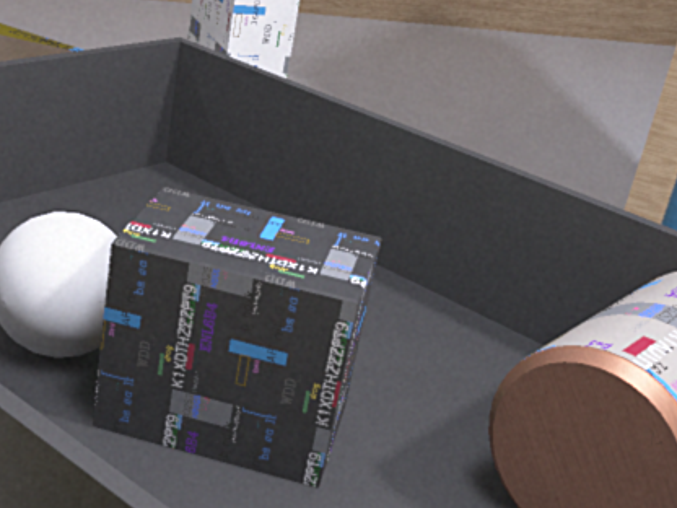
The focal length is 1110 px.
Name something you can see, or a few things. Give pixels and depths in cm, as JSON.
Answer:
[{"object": "box", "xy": [233, 332], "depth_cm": 37.0}, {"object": "ball", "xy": [52, 284], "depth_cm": 40.0}]

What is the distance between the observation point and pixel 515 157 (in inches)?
115.52

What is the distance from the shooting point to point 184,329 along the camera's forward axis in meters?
0.373

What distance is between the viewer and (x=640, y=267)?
1.581 feet

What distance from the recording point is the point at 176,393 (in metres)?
0.383

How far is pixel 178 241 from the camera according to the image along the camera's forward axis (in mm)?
374

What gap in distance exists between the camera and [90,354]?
440 mm

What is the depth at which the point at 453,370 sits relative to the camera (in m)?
0.482

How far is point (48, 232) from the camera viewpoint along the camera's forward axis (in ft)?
1.341
